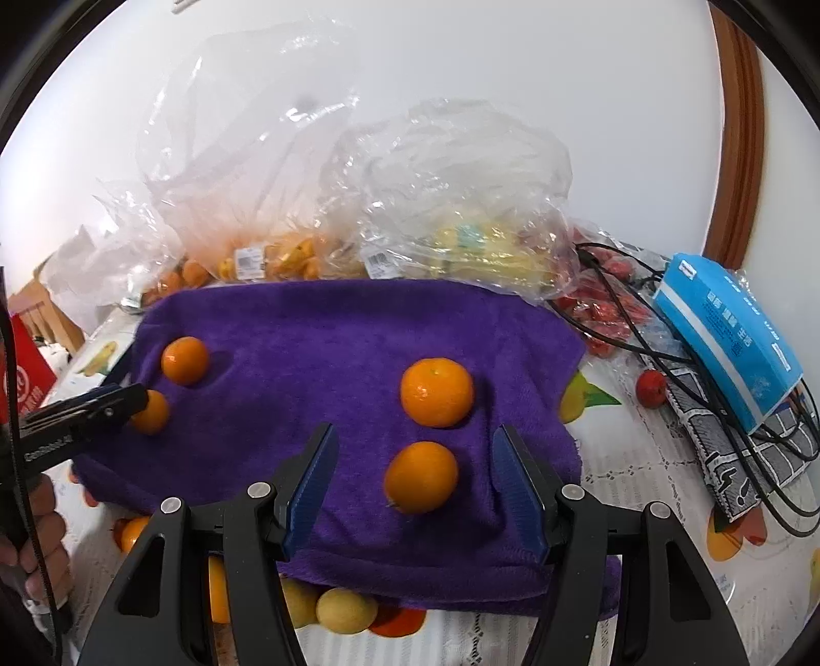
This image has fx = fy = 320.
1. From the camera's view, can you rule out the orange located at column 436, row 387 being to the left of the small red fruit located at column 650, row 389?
No
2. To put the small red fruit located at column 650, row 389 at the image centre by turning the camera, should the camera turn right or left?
Right
